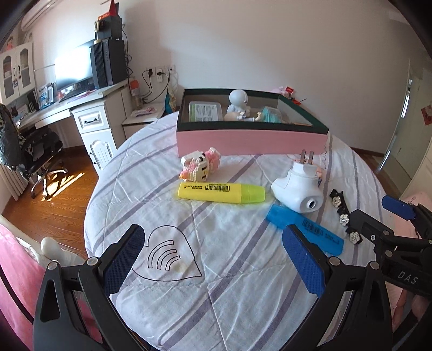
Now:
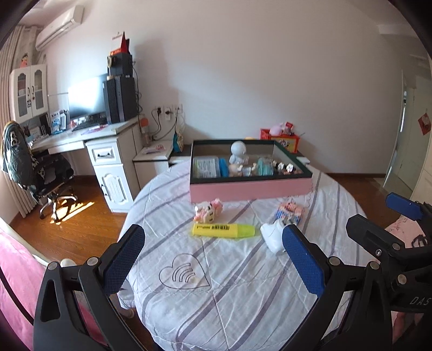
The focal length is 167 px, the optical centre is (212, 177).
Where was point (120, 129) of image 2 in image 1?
[107, 92]
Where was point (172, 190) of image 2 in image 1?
[156, 143]
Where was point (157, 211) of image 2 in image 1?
[134, 169]
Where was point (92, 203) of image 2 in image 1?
[82, 174]
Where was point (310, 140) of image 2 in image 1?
[310, 108]
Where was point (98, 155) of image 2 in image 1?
[85, 122]
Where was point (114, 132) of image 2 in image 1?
[101, 95]
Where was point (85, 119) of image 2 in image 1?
[72, 88]
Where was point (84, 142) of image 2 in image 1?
[70, 110]
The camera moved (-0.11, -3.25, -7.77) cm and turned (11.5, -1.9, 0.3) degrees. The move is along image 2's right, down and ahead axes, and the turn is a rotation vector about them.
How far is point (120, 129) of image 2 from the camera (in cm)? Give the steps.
Same point in image 1: (107, 92)
Lens distortion: too large to triangulate
Estimated depth ≈ 97.8 cm
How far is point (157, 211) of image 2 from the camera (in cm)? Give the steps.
Same point in image 1: (134, 169)
Lens distortion: too large to triangulate
Estimated depth ≈ 30.6 cm
